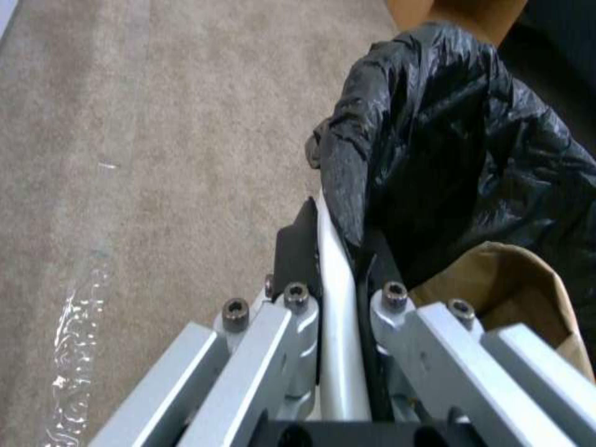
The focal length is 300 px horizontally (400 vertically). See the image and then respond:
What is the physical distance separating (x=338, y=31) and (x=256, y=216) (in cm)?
67.1

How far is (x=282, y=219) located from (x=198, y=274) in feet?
0.576

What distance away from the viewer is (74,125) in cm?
53.9

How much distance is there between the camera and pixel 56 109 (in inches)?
21.37

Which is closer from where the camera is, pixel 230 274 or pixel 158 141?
pixel 230 274

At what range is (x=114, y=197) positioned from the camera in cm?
50.0

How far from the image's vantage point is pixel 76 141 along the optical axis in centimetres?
52.5

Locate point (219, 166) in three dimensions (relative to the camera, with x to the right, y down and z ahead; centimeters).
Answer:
(-15.5, -8.5, 59.9)

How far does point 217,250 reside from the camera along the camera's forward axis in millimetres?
514

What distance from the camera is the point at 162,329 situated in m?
0.433

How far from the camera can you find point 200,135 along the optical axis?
2.029 feet

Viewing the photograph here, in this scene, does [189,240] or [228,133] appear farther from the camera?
[228,133]

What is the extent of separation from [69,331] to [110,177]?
20.4 centimetres

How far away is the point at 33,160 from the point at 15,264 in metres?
0.146

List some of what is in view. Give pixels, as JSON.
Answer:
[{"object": "black bag", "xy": [447, 154]}]

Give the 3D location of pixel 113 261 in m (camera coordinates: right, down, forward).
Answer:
(-0.278, 0.044, 0.455)

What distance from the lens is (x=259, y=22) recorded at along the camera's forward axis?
878 mm

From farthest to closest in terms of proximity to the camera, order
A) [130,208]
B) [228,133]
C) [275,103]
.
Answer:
1. [275,103]
2. [228,133]
3. [130,208]
